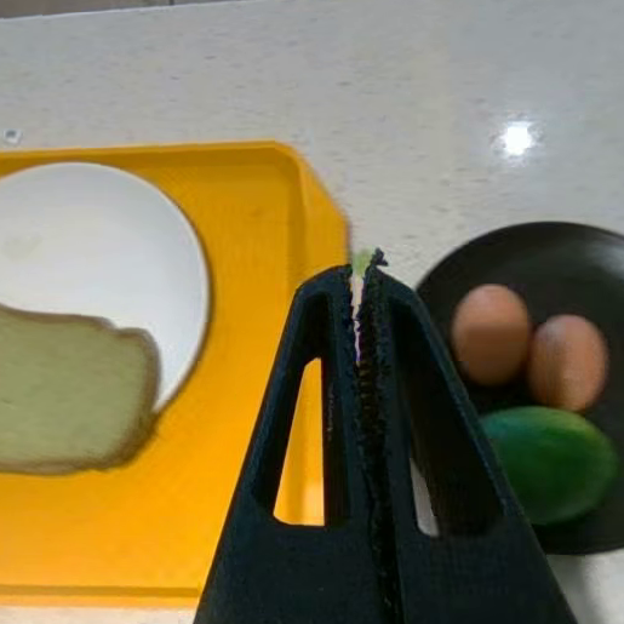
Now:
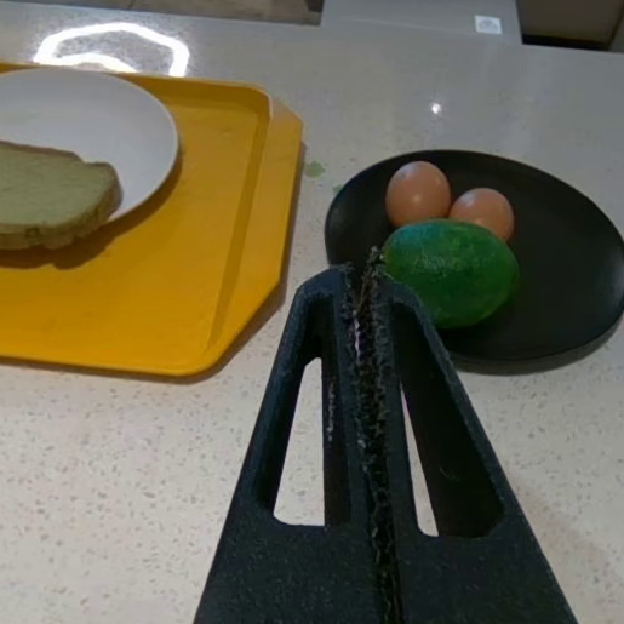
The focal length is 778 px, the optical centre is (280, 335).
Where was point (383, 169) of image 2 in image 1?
[449, 274]
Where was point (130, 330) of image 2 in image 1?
[204, 540]
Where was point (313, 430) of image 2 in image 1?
out of view
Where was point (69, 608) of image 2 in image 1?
out of view
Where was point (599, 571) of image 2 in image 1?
out of view
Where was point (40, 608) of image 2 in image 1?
out of view
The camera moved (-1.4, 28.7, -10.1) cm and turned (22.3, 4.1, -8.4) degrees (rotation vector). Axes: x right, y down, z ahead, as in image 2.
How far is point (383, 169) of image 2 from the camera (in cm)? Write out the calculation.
Match in image 1: (449, 274)
Lens distortion: small
With the camera's turn undone = (449, 274) rotated by (-22.3, -4.1, 8.4) degrees = (383, 606)
Shift in y = 606 − 169 = 437 px
Pixels from centre = 606 − 335 = 271 px
Depth = (focal length × move down − pixels from centre × move ahead) ÷ shift = (778 × 28.7 − 271 × (-10.1)) ÷ 437 = (22328.6 − (-2737.1)) ÷ 437 = 25065.7 ÷ 437 = 57.4 cm
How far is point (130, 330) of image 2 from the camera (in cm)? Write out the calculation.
Match in image 1: (204, 540)
Lens distortion: small
With the camera's turn undone = (204, 540) rotated by (-22.3, -4.1, 8.4) degrees = (63, 904)
Shift in y = 904 − 330 = 574 px
Pixels from centre = 904 − 335 = 569 px
Depth = (focal length × move down − pixels from centre × move ahead) ÷ shift = (778 × 28.7 − 569 × (-10.1)) ÷ 574 = (22328.6 − (-5746.9)) ÷ 574 = 28075.5 ÷ 574 = 48.9 cm
